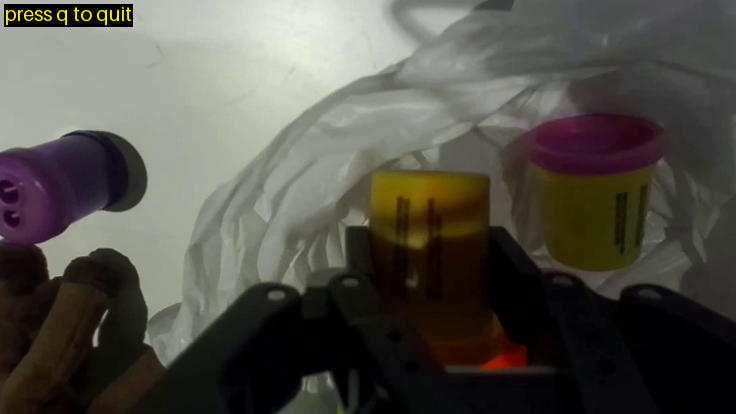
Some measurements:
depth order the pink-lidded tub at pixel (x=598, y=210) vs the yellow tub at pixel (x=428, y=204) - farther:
The pink-lidded tub.
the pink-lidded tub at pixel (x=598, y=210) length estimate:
6.6cm.
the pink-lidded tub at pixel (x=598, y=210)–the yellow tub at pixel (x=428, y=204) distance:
8.2cm.
